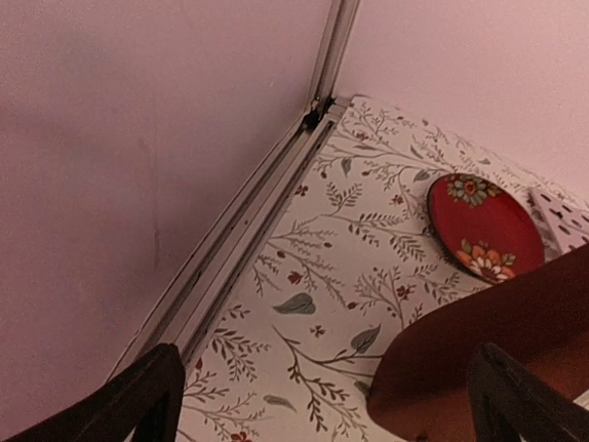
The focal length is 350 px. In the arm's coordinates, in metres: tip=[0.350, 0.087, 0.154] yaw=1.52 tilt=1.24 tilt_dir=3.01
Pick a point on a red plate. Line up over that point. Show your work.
Red plate: at (482, 226)
Where the gripper would land: (275, 424)
Gap right in the picture: about 0.215 m
Gap up in the picture: about 0.204 m
Picture right, in the arm's axes = (cos(yaw), sin(yaw)) = (cos(1.52), sin(1.52)) = (0.051, 0.999)
Picture up, in the arm's axes = (-sin(yaw), cos(yaw)) = (-0.999, 0.051)
Move = gap right * picture right + gap up * picture up = 0.215 * (0.051, 0.999) + 0.204 * (-0.999, 0.051) = (-0.193, 0.225) m
New position = tip + move = (0.350, 0.087) + (-0.193, 0.225) = (0.157, 0.312) m
Distance to move = sqrt((-0.193)^2 + 0.225^2) = 0.296 m
Lined up before moving (within 0.02 m)? 0.296 >= 0.02, so no
